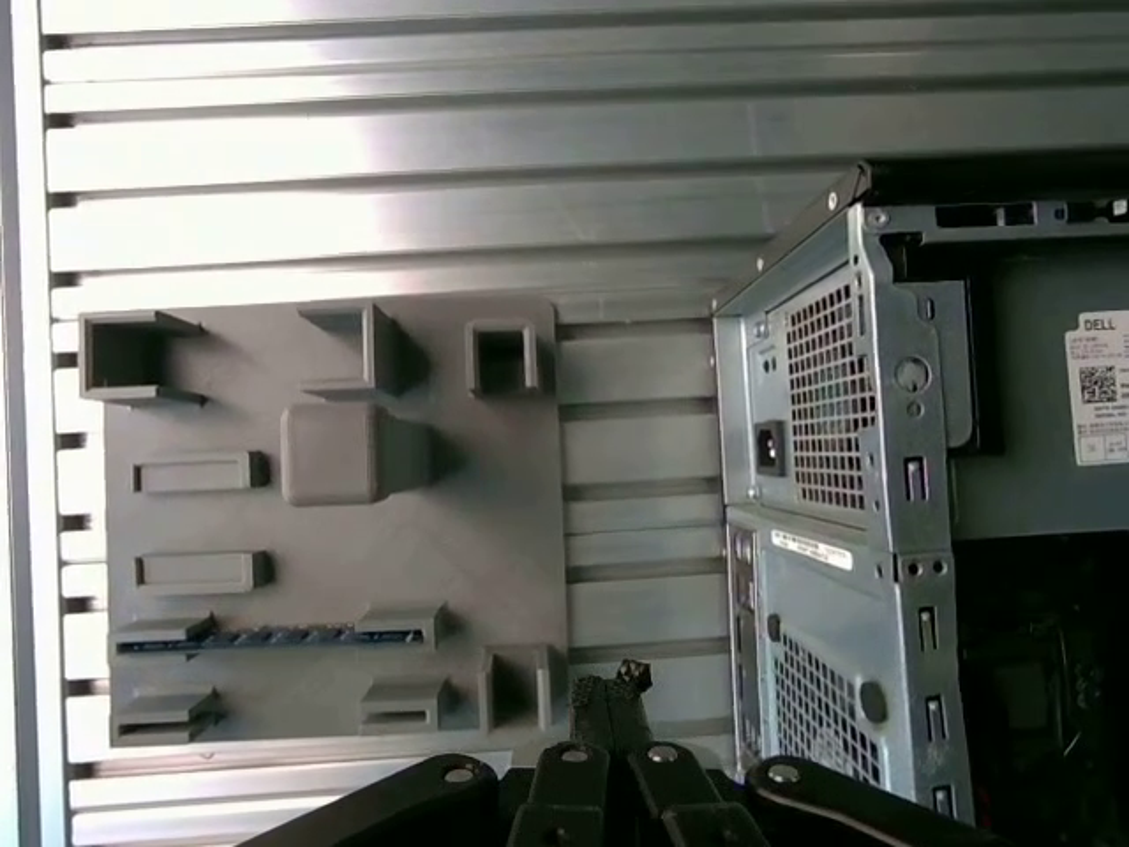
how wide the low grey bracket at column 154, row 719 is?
2.2cm

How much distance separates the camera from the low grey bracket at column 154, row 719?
30.4cm

